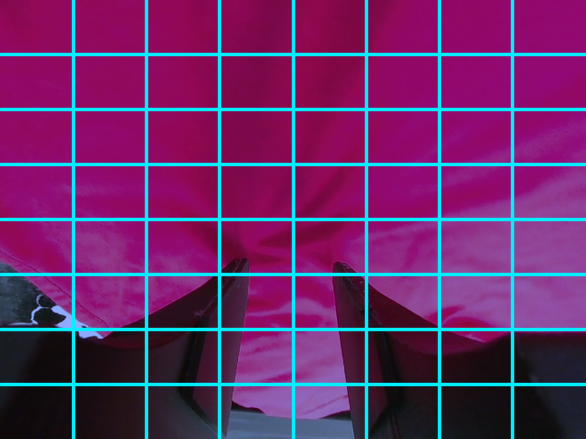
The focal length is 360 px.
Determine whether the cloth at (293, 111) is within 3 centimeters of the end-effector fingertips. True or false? false
